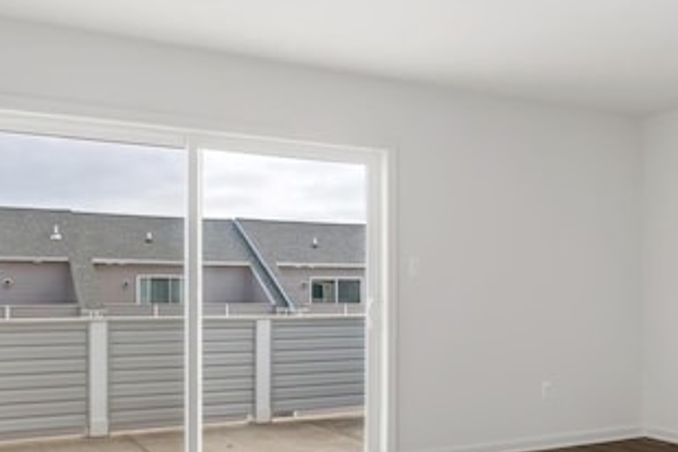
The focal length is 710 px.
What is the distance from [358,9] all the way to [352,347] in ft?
6.89

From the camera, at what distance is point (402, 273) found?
4.64m

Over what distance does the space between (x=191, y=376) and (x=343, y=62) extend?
2.06 metres

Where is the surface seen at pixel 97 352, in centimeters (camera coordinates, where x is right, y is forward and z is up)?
(-134, 389, -71)

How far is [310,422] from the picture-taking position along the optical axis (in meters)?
4.54

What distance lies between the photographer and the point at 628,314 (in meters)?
5.59

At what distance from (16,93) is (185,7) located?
972 millimetres

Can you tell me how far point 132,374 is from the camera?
395 centimetres

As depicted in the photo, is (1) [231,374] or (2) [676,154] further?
(2) [676,154]

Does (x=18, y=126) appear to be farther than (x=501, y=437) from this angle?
No

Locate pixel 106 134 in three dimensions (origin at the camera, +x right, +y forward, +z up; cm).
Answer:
(-128, 398, 49)

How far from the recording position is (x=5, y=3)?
3479mm

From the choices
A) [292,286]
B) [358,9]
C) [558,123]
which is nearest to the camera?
[358,9]

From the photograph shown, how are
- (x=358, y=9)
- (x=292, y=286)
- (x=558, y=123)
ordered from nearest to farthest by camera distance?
(x=358, y=9), (x=292, y=286), (x=558, y=123)

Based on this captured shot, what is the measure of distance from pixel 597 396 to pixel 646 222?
1437mm

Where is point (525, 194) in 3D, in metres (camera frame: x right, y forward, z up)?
(1.35, 5.21, 0.21)

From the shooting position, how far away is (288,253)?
175 inches

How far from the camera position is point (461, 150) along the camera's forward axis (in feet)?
16.3

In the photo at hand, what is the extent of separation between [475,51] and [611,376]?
2.83m

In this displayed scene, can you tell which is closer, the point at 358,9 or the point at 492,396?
the point at 358,9

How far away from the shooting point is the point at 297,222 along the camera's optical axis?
4467mm

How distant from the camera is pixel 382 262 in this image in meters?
4.63

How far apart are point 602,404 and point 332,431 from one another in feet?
7.32
